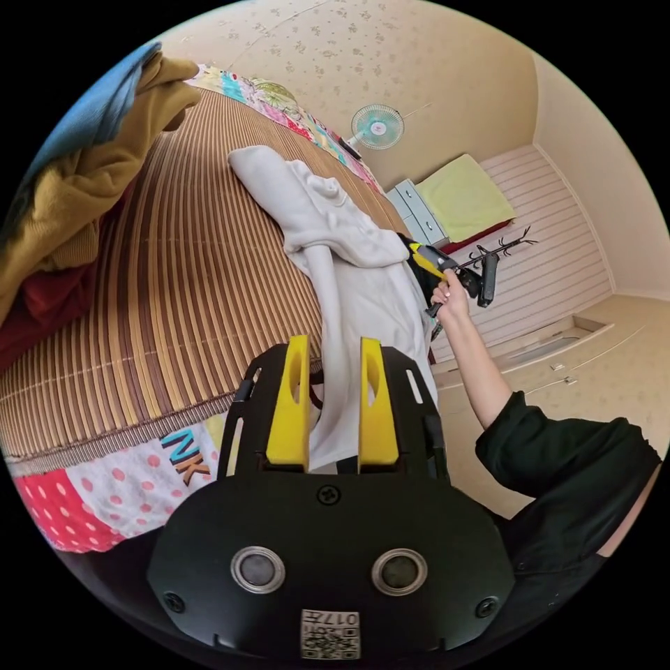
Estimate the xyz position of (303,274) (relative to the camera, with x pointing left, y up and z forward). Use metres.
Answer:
(0.040, 0.082, 0.234)

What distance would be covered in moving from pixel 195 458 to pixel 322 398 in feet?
0.420

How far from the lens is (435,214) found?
174.2 cm

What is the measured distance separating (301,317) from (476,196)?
247.3 cm

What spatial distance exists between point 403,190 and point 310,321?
7.773ft

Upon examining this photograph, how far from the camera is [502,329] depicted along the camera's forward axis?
1.897m

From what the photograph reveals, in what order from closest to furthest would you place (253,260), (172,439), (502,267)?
1. (172,439)
2. (253,260)
3. (502,267)

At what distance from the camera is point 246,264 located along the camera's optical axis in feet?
0.571

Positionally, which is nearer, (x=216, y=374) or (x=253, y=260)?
(x=216, y=374)

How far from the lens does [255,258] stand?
185mm

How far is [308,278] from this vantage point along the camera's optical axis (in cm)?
23.8

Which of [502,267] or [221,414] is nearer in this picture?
[221,414]

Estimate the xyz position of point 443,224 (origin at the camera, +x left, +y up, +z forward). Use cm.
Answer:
(-116.7, 126.5, 173.8)

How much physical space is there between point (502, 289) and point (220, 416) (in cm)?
269.4

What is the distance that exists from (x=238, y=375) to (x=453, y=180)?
2.624 m

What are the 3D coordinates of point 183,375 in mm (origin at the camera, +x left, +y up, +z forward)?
(100, -22, 106)

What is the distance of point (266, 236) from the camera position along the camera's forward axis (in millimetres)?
206

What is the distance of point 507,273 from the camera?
168.4cm

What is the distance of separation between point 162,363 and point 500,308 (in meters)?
2.741

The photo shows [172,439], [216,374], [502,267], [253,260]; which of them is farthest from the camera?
[502,267]

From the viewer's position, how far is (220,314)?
5.49 inches

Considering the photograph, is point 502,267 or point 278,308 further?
point 502,267

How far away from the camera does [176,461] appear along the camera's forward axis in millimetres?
85
